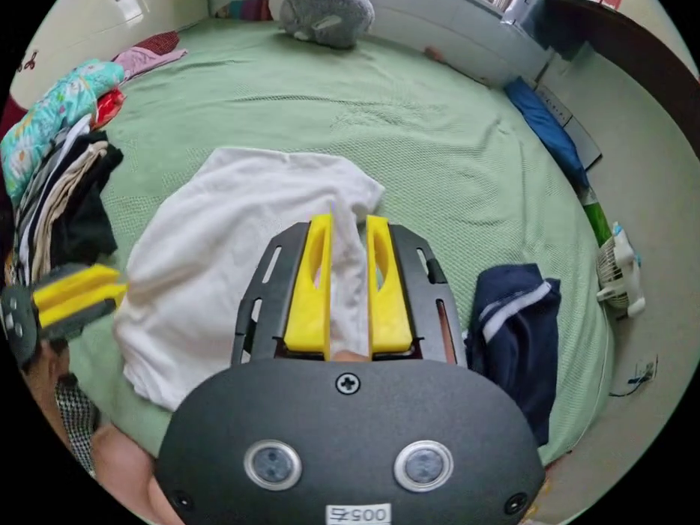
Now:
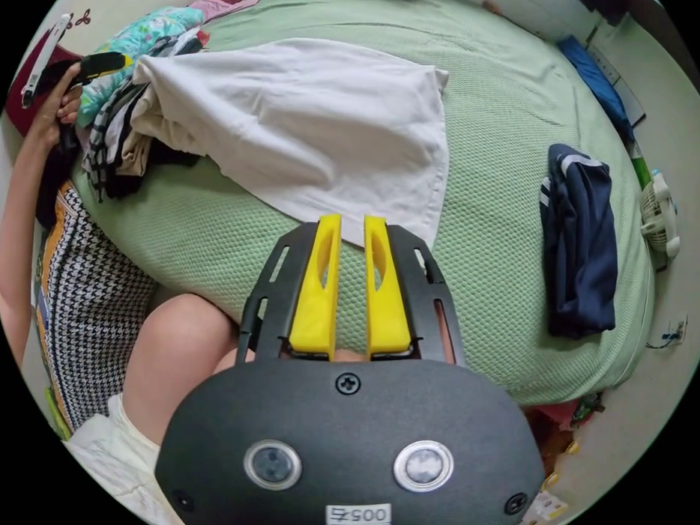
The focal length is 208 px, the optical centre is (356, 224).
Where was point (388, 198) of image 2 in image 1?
hidden
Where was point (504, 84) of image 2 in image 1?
[428, 176]
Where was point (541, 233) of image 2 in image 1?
hidden
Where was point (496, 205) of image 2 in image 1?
hidden
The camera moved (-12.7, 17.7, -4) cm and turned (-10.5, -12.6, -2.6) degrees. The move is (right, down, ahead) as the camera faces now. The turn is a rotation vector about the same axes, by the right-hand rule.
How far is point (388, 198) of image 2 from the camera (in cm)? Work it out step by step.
Match in image 1: hidden, so can't triangulate
Estimated depth ≈ 25.3 cm
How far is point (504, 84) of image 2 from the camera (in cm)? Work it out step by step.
Match in image 1: (428, 176)
Lens distortion: too large to triangulate
Estimated depth ≈ 33.9 cm
